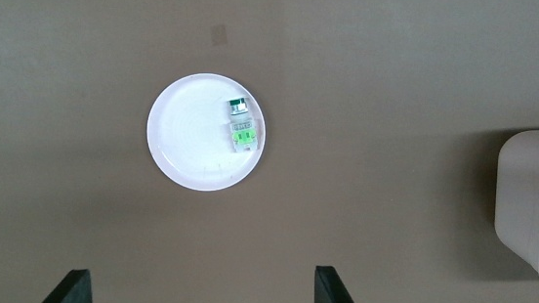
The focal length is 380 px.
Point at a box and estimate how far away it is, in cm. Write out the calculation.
Position in the image: (518, 197)
Opposite edges: (516, 134), (516, 253)
Span in the image = 253 − 134 = 119 px
True span ≈ 17.8 cm
Distance from the camera = focal length × true span / span in the image = 380 × 17.8 / 119 = 56.8 cm
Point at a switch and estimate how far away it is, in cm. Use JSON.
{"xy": [243, 128], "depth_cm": 57.6}
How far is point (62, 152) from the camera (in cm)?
61.6
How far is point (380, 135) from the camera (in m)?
0.600
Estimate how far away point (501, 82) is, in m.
0.584
